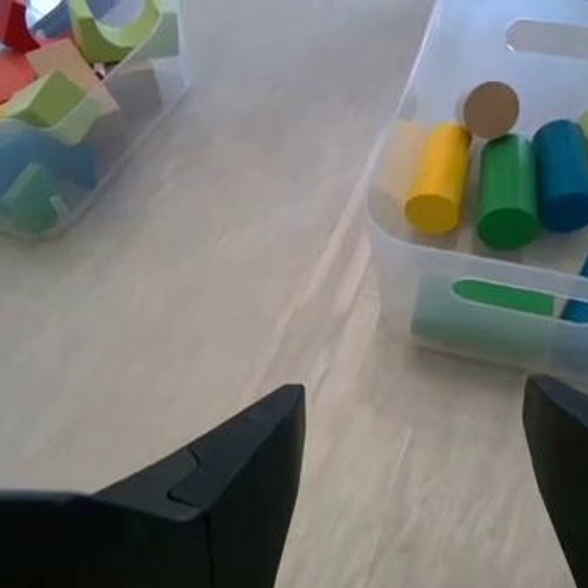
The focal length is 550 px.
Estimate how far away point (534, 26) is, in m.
0.300
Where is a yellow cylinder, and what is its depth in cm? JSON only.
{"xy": [432, 204], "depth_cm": 28.8}
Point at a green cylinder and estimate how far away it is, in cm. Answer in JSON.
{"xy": [507, 227], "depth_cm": 28.0}
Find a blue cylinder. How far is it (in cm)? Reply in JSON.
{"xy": [565, 170], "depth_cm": 28.7}
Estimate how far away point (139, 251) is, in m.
0.311
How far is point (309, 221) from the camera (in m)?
0.319
